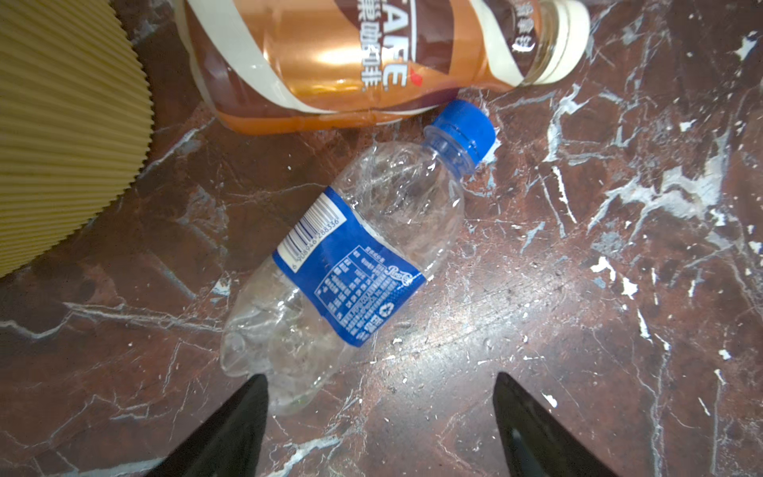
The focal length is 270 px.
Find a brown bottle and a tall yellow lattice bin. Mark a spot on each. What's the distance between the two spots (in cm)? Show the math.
Brown bottle: pixel (298, 65), depth ≈ 9.1 cm
Tall yellow lattice bin: pixel (75, 98), depth ≈ 10.5 cm
Offset across the image ≈ 9.2 cm
Depth offset = 10.5 − 9.1 = 1.4 cm
Distance = √(offset across the image² + depth offset²) = √(9.2² + 1.4²) = 9.3 cm
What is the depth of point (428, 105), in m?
0.123
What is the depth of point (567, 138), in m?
0.155
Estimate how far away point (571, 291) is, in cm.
16.7
